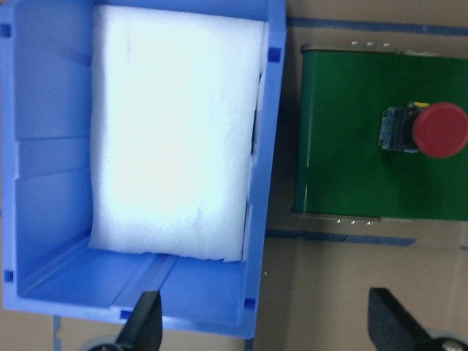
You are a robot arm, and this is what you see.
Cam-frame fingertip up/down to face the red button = up
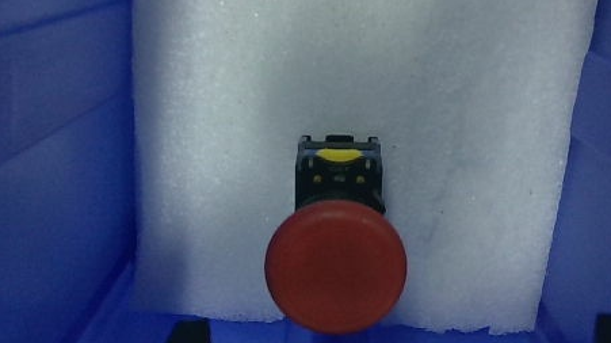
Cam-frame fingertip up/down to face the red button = up
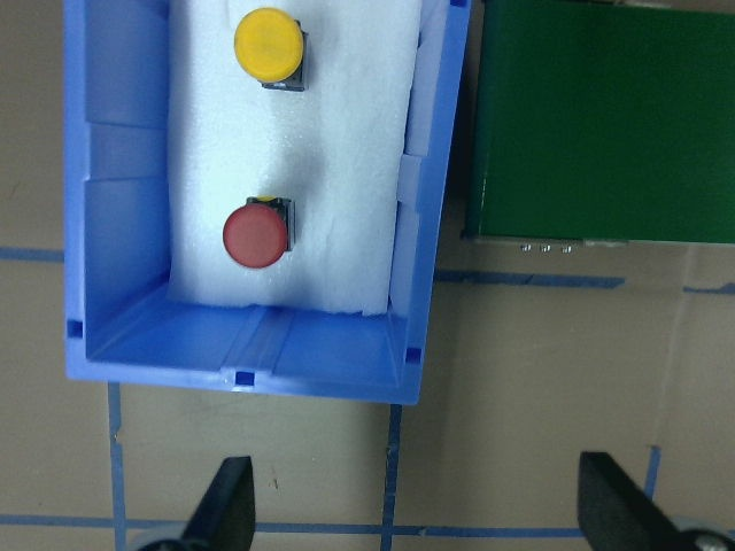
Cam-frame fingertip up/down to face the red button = up
